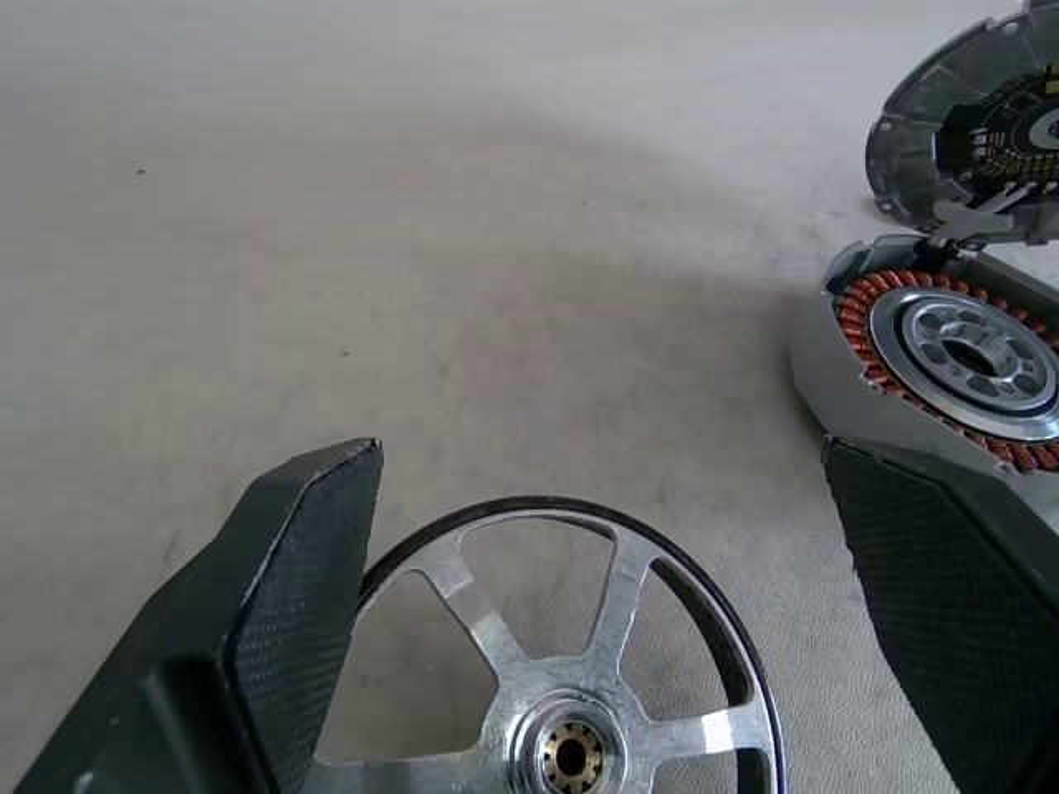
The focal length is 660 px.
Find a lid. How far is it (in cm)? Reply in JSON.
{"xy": [965, 136], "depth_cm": 16.1}
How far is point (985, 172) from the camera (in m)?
0.163
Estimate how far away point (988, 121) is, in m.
0.157
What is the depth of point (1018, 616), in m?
0.063
